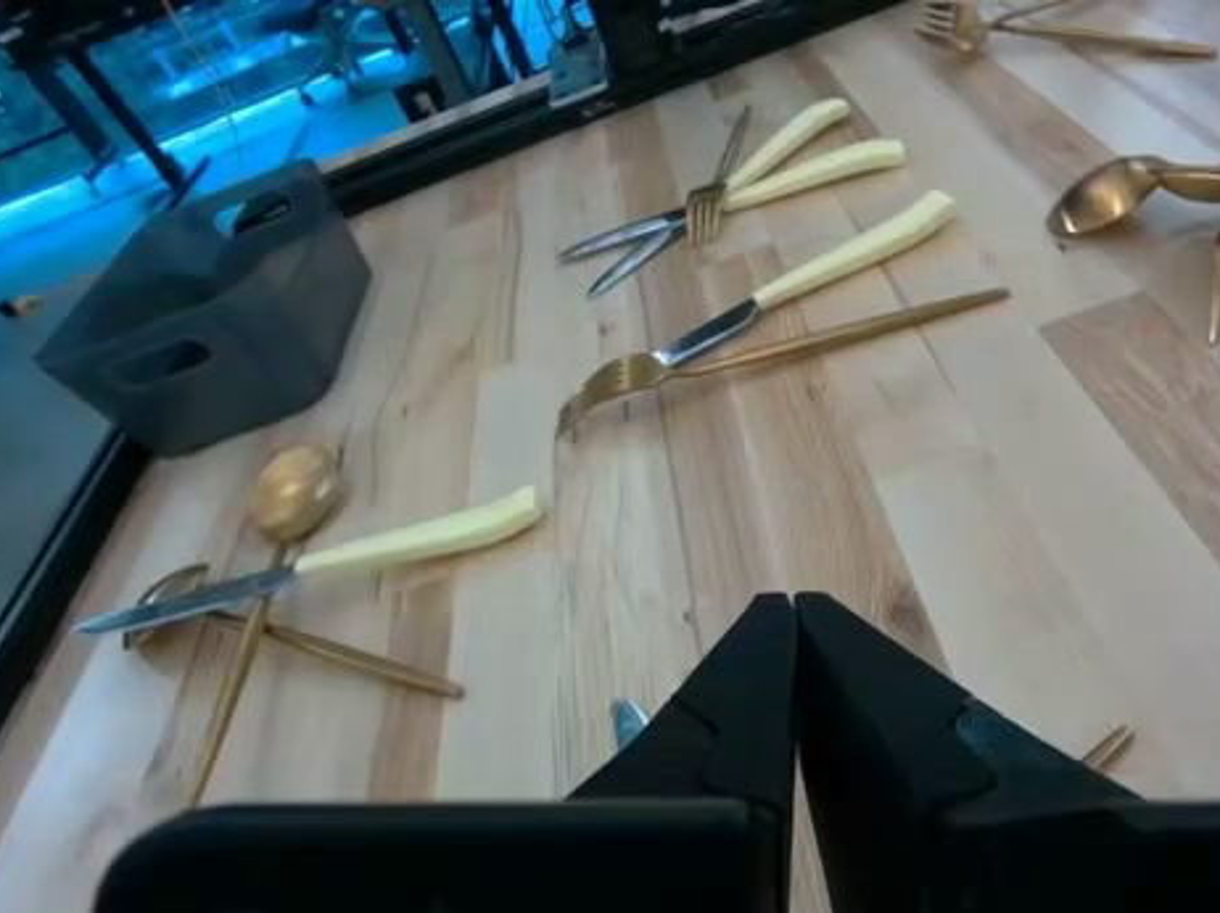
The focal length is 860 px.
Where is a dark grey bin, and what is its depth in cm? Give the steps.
Pixel: (194, 346)
Opposite edges: (59, 380), (363, 259)
Apparent size = √((363 - 59)² + (380 - 259)²) = 327 px
True size ≈ 19.4 cm
Depth = focal length · true size / apparent size = 860 · 19.4 / 327 = 51.0 cm
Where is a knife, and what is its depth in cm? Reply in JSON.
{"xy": [471, 529], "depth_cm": 36.4}
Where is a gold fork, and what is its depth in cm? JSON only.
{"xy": [635, 373], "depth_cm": 39.9}
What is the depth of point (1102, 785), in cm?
6.1
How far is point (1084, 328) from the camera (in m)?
0.35
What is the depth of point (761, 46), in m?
0.68
